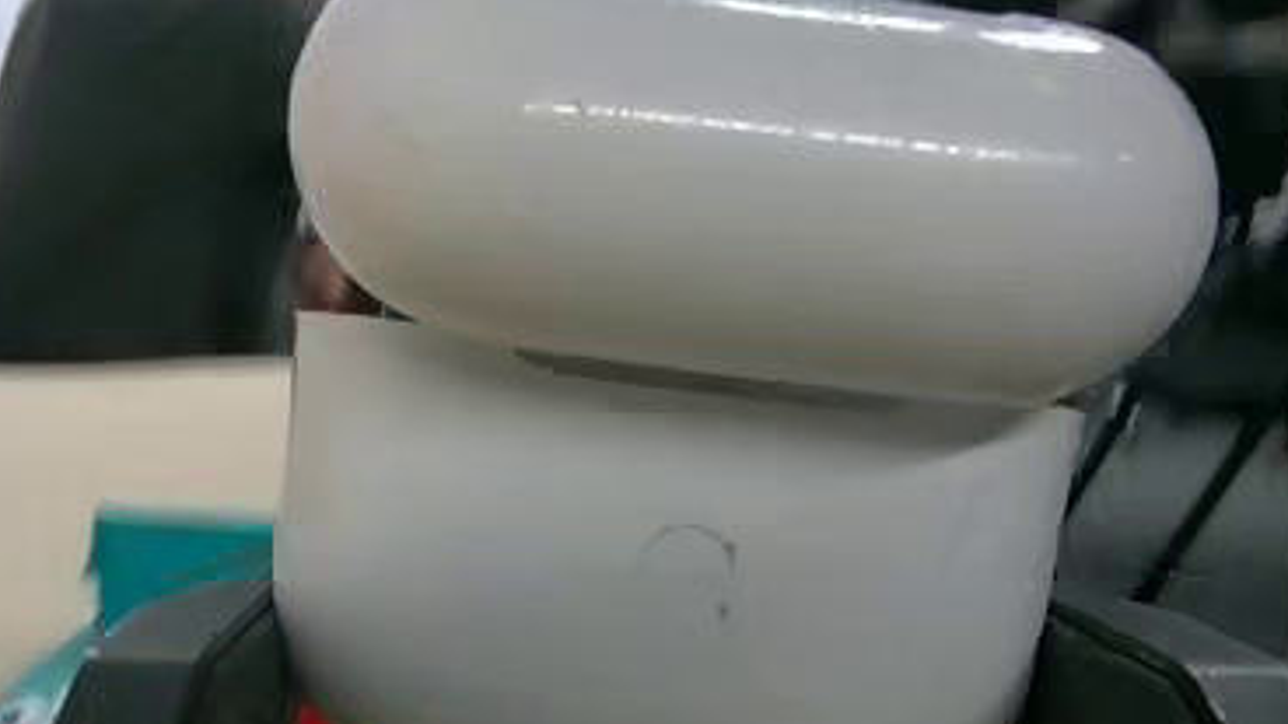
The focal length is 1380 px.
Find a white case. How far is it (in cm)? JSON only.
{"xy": [750, 561], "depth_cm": 8.3}
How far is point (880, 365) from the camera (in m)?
0.078
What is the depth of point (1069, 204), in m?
0.073
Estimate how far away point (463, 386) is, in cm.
8.4
